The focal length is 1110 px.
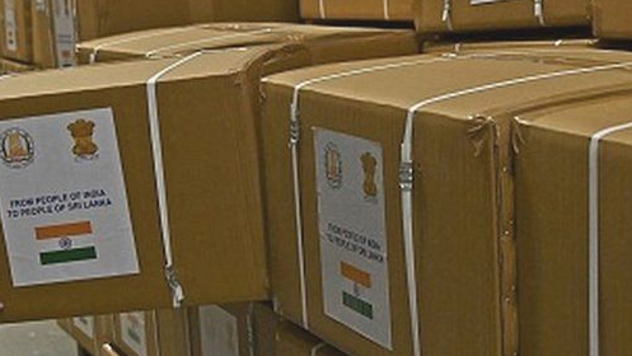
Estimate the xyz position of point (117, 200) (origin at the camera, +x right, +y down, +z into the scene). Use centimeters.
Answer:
(-30, 3, 164)

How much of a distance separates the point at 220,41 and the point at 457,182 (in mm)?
1120

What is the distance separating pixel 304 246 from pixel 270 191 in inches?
4.6

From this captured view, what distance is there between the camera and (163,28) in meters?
3.14

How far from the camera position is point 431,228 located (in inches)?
52.5

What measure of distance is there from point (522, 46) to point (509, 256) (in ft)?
3.11

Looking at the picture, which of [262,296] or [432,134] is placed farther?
[262,296]

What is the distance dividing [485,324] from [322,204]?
0.37 meters

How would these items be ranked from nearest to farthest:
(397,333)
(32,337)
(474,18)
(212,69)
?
(397,333), (212,69), (474,18), (32,337)

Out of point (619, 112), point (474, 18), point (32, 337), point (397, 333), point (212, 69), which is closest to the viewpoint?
point (619, 112)

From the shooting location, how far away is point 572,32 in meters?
2.17

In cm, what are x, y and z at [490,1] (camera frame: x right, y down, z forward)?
(35, -35, 227)

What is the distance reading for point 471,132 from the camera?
1245 mm

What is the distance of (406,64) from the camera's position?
1.75 metres

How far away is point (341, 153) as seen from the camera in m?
1.50

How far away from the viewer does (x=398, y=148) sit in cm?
137

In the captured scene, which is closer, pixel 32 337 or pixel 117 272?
pixel 117 272

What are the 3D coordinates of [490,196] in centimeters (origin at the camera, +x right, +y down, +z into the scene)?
(19, 2, 124)

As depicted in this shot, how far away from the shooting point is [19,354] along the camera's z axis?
4030 mm

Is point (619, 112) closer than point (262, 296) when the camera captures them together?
Yes

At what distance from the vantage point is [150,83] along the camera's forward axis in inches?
64.3

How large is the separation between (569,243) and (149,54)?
49.4 inches

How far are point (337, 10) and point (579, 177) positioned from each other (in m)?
1.83
